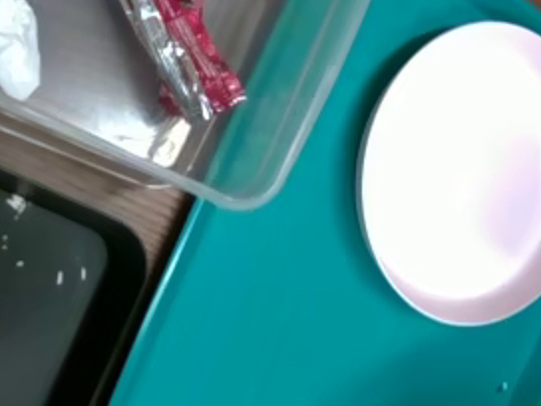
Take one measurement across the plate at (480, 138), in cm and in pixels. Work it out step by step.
Physical size ≈ 18.7 cm
Edges: (477, 22), (477, 323)
Size in the image = 323 − 22 = 301 px
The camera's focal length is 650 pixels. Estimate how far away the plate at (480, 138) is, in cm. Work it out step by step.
Depth = focal length × physical size ÷ size in the image = 650 × 18.7 ÷ 301 = 40.4 cm
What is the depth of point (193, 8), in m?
0.308
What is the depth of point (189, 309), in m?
0.365
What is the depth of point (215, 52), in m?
0.305
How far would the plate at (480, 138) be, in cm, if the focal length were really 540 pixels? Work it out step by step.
Depth = focal length × physical size ÷ size in the image = 540 × 18.7 ÷ 301 = 33.5 cm
